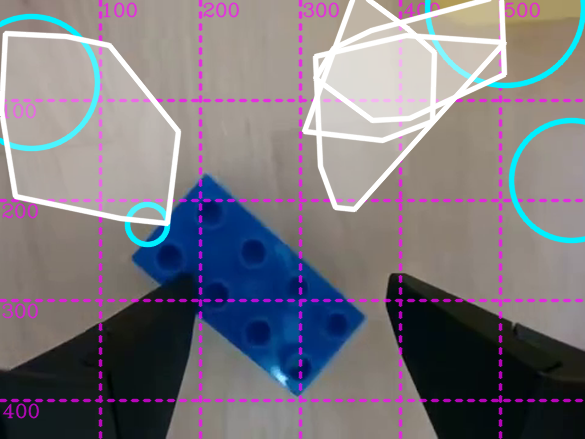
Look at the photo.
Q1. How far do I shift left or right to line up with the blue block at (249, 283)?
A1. left: 11 millimetres

